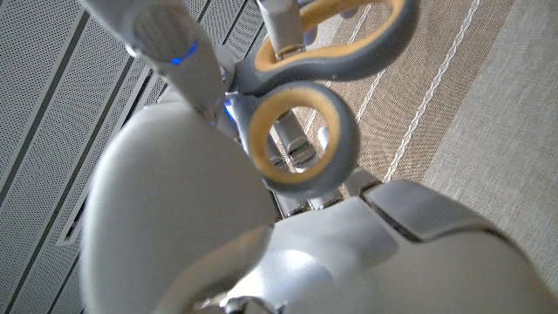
true distance pixel 45,175 to pixel 490,204 - 1.609 meters
true distance pixel 58,225 to pixel 503,212 - 1.768 meters
true distance pixel 396,188 to pixel 110,83 - 1.303 meters
